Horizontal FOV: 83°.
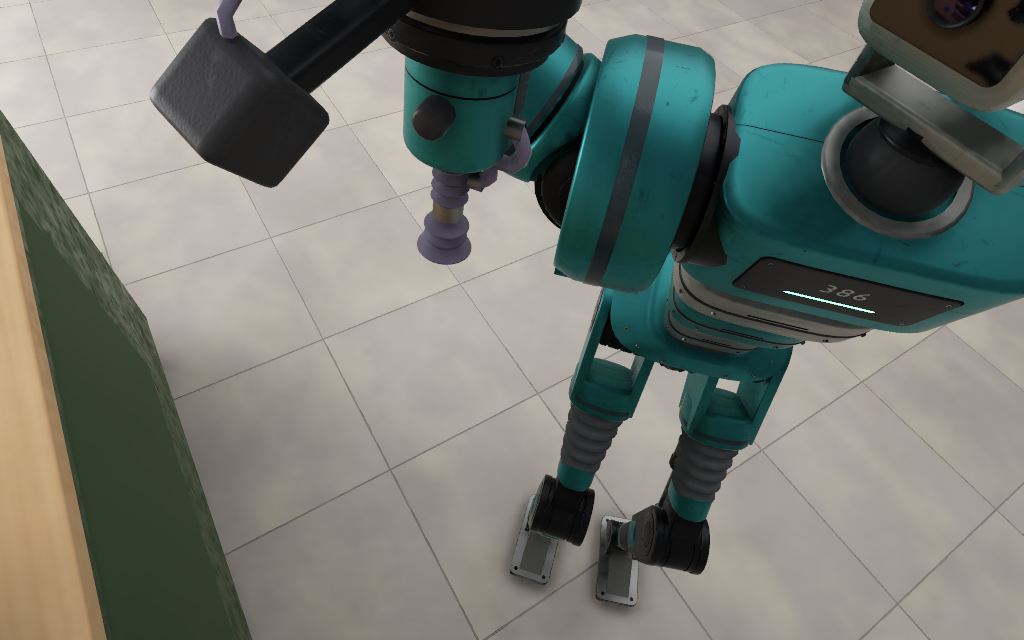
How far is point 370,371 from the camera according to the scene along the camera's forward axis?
161.4cm

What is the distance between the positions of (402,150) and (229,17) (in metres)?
2.181

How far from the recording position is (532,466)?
1497 mm

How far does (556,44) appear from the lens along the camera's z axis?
7.09 inches

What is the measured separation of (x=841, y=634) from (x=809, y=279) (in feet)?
4.300

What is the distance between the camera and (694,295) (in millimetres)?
538

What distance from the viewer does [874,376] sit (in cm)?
177.6

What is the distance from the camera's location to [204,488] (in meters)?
1.383

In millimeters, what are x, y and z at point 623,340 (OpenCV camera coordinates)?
(151, 28, 779)

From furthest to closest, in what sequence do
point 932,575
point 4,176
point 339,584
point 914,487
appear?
point 914,487, point 932,575, point 339,584, point 4,176

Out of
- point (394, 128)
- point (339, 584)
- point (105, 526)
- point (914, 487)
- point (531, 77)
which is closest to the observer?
point (531, 77)

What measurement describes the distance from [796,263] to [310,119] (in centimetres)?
35.9

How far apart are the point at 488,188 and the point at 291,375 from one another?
38.32 inches

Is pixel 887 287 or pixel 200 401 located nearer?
pixel 887 287

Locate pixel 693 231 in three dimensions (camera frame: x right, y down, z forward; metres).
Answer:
(0.132, -0.065, 0.420)

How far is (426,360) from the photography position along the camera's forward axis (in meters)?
1.653

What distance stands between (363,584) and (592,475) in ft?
2.243

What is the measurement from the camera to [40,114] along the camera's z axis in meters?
2.105

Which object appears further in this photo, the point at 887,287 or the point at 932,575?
the point at 932,575

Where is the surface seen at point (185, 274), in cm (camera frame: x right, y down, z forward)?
(-99.1, -13.8, 174.8)

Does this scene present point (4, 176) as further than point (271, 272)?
No

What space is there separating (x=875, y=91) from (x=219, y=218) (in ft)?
6.393

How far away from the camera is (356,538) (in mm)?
1350
